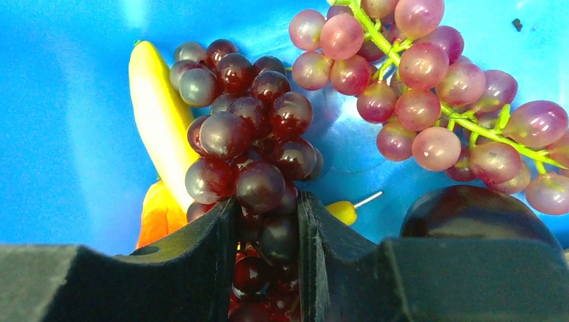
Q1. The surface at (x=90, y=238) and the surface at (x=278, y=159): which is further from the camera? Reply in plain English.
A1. The surface at (x=90, y=238) is more distant.

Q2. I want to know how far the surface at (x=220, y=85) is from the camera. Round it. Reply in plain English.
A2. It's roughly 6 inches from the lens.

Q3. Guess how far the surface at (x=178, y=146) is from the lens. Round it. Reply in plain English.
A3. Close to 6 inches.

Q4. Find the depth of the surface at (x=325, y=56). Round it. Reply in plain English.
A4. 5 inches.

